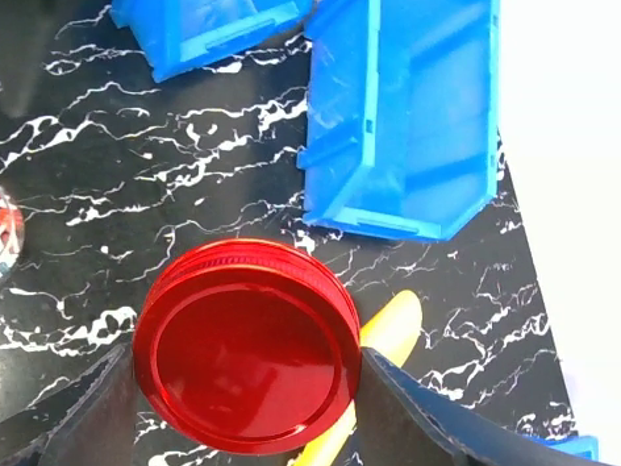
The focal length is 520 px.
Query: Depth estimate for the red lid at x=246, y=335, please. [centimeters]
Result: 13.6 cm.
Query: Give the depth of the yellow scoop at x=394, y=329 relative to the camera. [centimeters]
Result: 48.5 cm.
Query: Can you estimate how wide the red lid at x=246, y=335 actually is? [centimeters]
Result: 6.0 cm.
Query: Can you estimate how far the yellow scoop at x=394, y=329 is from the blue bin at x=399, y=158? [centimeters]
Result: 19.8 cm.
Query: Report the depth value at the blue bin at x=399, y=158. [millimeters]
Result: 561 mm.
